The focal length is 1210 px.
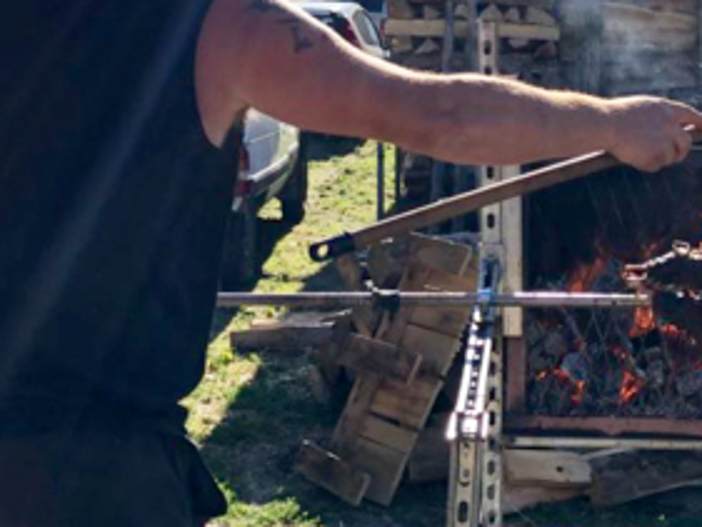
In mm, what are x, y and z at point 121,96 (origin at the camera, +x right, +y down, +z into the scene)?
(-405, -304, 2251)

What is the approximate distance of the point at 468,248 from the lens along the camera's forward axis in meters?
6.97

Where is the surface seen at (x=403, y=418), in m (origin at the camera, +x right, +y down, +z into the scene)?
(0.30, 0.83, 6.68)

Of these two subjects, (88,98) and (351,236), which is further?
(351,236)

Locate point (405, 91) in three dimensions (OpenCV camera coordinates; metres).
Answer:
(0.10, -0.33, 2.31)

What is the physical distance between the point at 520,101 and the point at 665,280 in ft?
4.02

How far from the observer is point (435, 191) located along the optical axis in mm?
11617

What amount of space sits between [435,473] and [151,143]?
15.4 ft

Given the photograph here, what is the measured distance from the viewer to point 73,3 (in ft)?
7.45

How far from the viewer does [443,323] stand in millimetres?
6850

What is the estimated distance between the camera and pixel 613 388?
459cm

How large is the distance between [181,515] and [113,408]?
0.25 metres

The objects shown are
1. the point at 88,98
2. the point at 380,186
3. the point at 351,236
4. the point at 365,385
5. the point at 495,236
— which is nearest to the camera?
the point at 88,98

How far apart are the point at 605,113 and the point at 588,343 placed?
2.52m

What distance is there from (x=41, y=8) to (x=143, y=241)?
461mm

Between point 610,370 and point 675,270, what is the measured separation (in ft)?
4.63

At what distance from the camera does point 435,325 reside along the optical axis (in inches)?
271

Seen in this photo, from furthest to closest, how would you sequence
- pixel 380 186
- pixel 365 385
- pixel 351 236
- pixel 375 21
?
1. pixel 375 21
2. pixel 380 186
3. pixel 365 385
4. pixel 351 236

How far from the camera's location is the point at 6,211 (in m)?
2.30

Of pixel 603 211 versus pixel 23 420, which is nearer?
pixel 23 420

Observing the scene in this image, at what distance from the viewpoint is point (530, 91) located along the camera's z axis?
2372 mm

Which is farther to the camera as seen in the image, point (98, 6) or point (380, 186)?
point (380, 186)

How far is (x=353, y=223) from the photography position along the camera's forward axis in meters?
12.4
